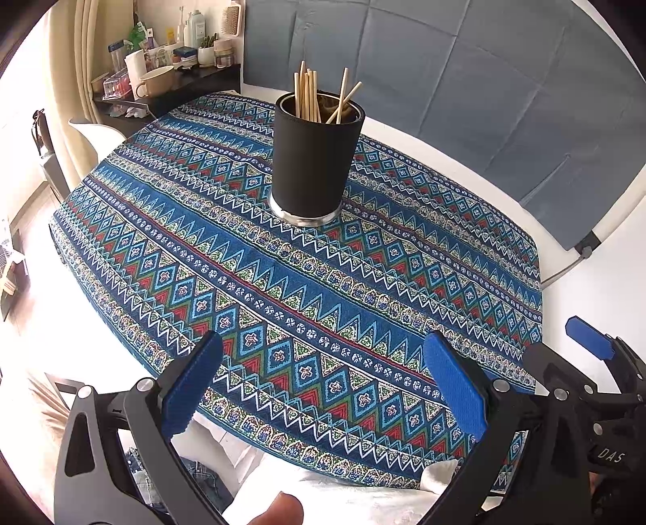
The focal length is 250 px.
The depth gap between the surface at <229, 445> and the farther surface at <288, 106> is 6.2 centimetres.
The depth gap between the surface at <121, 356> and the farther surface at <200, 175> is 16.2 centimetres.
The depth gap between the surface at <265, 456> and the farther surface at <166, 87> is 22.9 centimetres.
